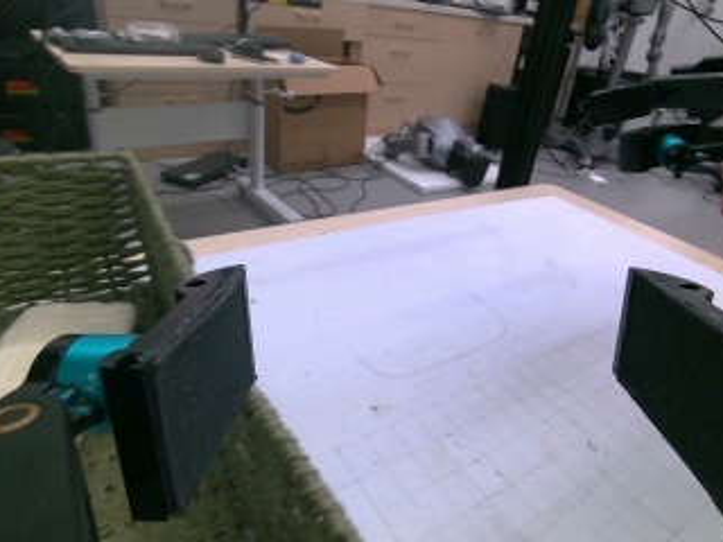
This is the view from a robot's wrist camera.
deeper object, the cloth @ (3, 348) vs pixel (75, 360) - The cloth @ (3, 348)
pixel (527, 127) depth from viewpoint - 157.6 centimetres
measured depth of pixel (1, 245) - 35.0 centimetres
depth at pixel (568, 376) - 37.8 centimetres
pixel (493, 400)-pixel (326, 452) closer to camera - Pixel (326, 452)
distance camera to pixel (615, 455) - 31.3 centimetres
